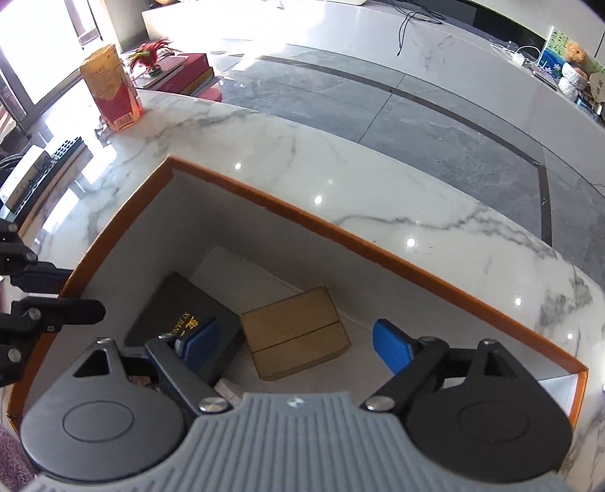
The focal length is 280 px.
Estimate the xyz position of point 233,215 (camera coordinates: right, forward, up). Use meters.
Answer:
(-0.042, 0.179, 0.025)

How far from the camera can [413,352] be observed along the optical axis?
8.7cm

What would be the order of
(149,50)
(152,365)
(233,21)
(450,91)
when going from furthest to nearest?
(233,21)
(450,91)
(149,50)
(152,365)

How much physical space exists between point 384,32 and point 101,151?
1.274m

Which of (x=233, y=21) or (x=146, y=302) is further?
(x=233, y=21)

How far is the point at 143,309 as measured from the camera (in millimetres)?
192

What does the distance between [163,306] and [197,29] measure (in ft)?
6.544

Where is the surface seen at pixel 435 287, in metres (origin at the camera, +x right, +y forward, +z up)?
(0.060, 0.113, -0.014)

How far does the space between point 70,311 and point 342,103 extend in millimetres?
1104

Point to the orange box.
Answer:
(340,234)

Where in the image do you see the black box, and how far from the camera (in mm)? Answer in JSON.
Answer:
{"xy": [177, 314], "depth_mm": 191}

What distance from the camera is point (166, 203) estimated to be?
6.73 inches

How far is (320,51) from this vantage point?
1.209 metres

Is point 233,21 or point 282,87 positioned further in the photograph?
point 233,21

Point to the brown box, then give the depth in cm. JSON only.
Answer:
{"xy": [298, 333], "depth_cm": 15.9}

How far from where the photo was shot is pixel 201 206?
0.621 feet

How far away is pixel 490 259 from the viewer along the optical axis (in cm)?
24.1

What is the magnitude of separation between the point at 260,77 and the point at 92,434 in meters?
1.378

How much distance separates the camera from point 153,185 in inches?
6.04

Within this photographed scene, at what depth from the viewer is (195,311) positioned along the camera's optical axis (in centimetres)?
19.2
